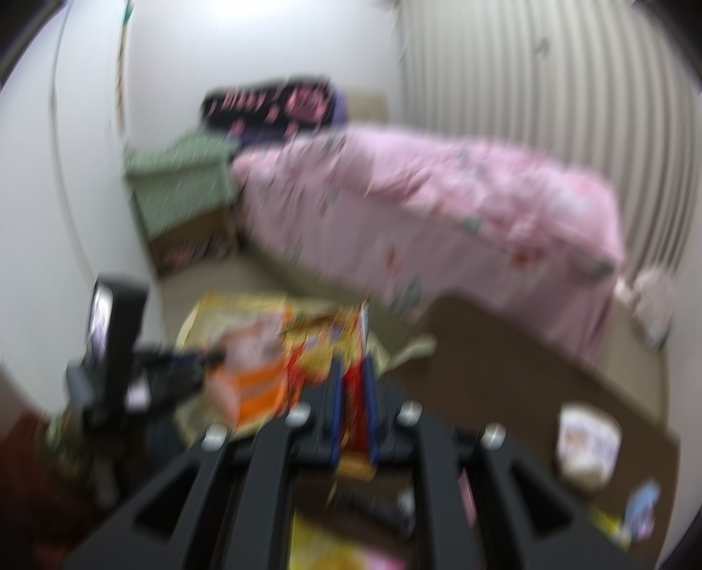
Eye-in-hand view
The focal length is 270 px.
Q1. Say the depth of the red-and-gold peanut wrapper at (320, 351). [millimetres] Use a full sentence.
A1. Relative to the camera, the red-and-gold peanut wrapper at (320, 351) sits at a depth of 136 millimeters.

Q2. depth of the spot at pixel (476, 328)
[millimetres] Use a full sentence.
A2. From where the picture was taken, the spot at pixel (476, 328) is about 346 millimeters away.

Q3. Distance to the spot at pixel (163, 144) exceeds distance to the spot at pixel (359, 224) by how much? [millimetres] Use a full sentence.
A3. Relative to the spot at pixel (359, 224), the spot at pixel (163, 144) is further back by 567 millimeters.

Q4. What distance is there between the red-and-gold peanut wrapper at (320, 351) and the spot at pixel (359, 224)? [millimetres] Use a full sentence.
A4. The real-world distance between the red-and-gold peanut wrapper at (320, 351) and the spot at pixel (359, 224) is approximately 612 millimeters.

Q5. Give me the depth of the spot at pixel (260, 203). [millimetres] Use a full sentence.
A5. The camera is separated from the spot at pixel (260, 203) by 1253 millimeters.

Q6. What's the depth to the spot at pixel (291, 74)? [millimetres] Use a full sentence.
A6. The camera sees the spot at pixel (291, 74) at a depth of 1547 millimeters.

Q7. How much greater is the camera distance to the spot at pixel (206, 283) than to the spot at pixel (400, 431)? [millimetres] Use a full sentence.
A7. Taking the spot at pixel (400, 431) as the reference, the spot at pixel (206, 283) is farther away by 1363 millimeters.

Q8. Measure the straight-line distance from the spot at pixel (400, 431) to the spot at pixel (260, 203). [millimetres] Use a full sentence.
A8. The spot at pixel (400, 431) and the spot at pixel (260, 203) are 1364 millimeters apart.

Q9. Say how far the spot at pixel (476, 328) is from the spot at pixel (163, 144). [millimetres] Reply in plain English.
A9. Straight-line distance, the spot at pixel (476, 328) to the spot at pixel (163, 144): 1998 millimeters.

